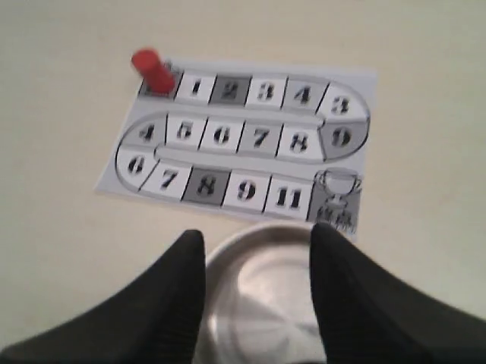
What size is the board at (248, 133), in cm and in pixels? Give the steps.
True size ≈ 29.5 cm
Edge pixels: (128, 112), (364, 154)
Apparent size = √((364 − 128)² + (154 − 112)²) = 240 px
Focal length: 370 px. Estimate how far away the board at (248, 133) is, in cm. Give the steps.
Depth = focal length × true size ÷ apparent size = 370 × 29.5 ÷ 240 = 45.5 cm
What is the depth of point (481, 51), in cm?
43.4
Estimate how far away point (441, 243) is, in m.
0.352
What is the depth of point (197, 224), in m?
0.402
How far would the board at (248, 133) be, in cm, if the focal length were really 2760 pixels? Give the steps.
Depth = focal length × true size ÷ apparent size = 2760 × 29.5 ÷ 240 = 339.2 cm
